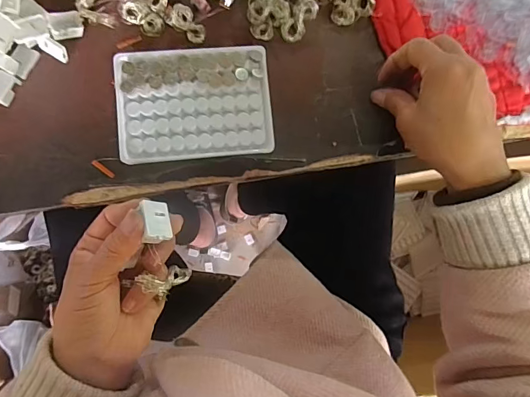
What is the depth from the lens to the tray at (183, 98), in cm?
35.0
